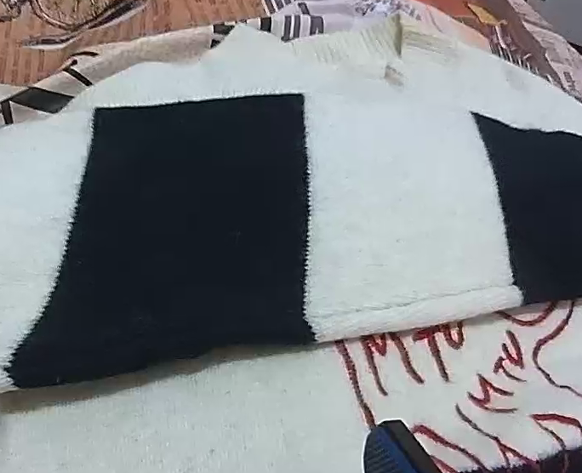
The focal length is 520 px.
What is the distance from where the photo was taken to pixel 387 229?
0.716ft

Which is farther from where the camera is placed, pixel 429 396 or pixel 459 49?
pixel 459 49

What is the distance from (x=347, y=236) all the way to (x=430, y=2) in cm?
41.4

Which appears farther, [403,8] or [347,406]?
[403,8]

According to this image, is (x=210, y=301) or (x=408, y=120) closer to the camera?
(x=210, y=301)

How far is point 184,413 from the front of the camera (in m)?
0.164

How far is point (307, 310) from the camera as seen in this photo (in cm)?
19.1

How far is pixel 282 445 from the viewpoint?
0.163 metres

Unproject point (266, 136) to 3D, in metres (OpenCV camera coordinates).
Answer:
(-0.010, -0.046, 0.239)

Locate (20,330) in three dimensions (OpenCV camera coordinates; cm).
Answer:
(-8.9, 3.1, 15.6)

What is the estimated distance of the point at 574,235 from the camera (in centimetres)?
24.2

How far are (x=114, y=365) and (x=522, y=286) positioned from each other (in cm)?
17.3

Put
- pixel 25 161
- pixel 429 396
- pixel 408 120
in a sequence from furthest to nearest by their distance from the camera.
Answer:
pixel 408 120, pixel 25 161, pixel 429 396

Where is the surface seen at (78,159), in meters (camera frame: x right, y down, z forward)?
(-0.094, -0.036, 0.220)

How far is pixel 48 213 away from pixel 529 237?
0.709 ft

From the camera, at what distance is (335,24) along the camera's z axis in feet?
1.200

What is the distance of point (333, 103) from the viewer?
0.260 m

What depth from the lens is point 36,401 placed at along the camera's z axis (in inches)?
5.97

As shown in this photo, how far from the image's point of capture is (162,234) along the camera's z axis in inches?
7.94

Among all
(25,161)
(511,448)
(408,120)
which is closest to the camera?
(511,448)

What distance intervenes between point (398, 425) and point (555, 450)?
10.1 cm

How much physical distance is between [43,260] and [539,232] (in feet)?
0.727
